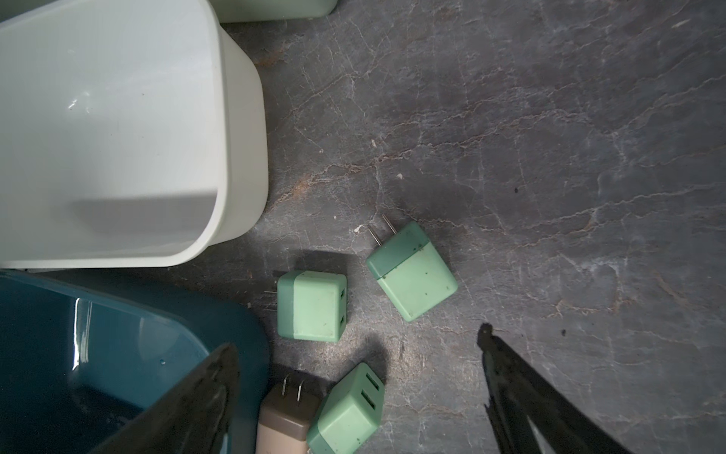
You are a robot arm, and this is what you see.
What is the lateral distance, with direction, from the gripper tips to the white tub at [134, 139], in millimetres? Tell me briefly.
Just about 210 millimeters left.
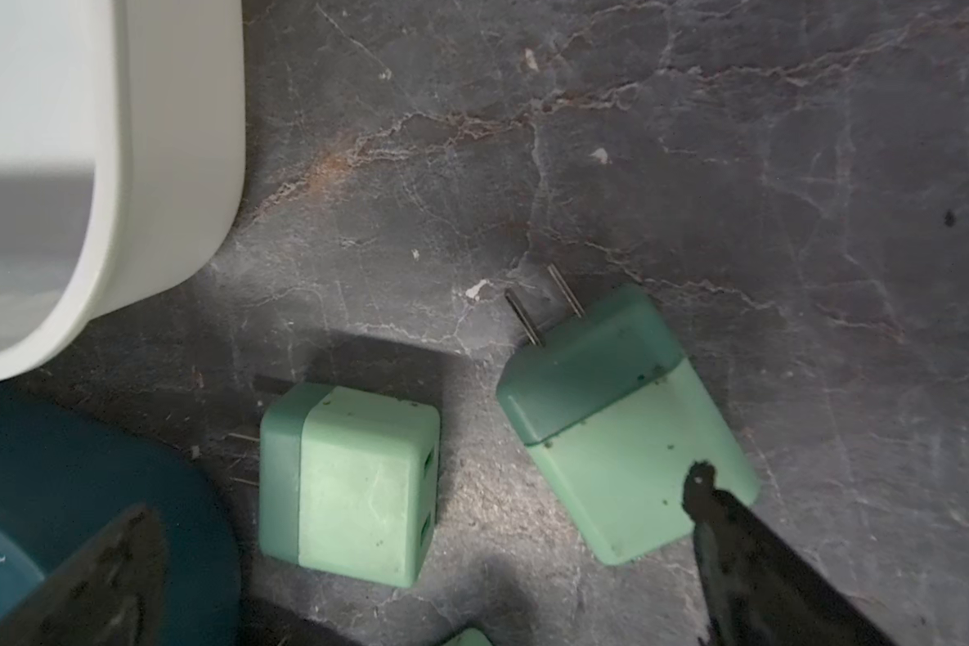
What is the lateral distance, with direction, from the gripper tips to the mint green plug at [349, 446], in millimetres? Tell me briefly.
Just about 20 millimeters left.
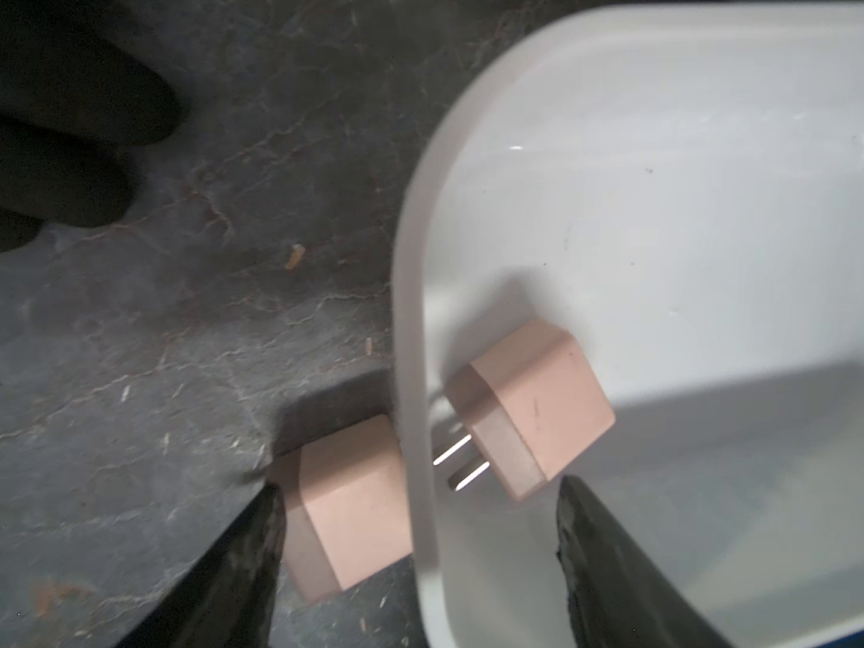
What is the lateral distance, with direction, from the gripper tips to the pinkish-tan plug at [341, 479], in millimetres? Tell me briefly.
Just about 22 millimeters left.
